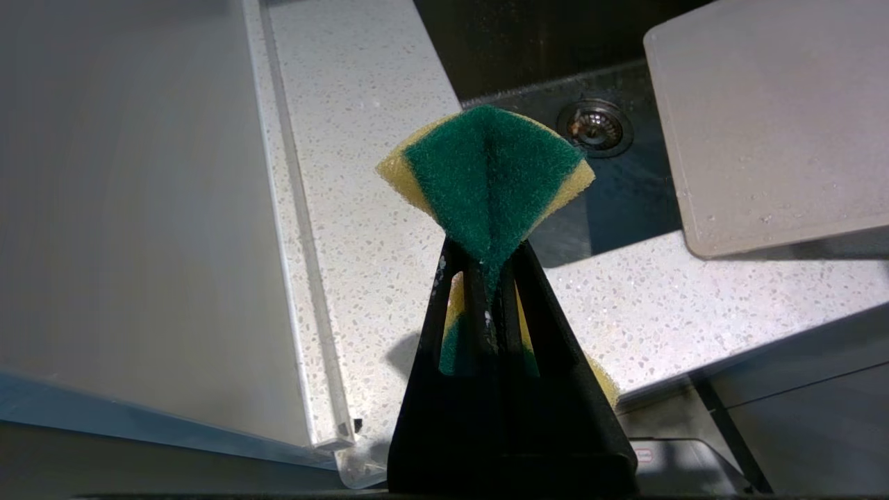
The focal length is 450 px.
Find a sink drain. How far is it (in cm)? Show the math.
Location: (594, 126)
Opposite edges: (568, 105), (626, 149)
Size in the image = √((626 − 568)² + (149 − 105)²) = 73 px
Actual size ≈ 11.5 cm
Depth = focal length × actual size / size in the image = 450 × 11.5 / 73 = 70.9 cm
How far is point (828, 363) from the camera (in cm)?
74.2
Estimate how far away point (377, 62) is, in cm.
45.7
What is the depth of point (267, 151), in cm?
34.3
